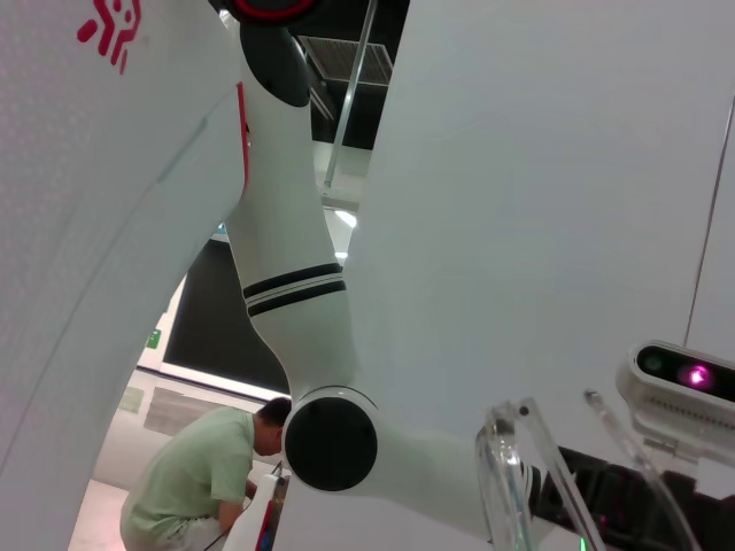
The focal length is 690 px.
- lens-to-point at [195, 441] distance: 218.0 cm
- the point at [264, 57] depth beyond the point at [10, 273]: 21.7 cm
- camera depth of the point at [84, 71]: 22.7 cm
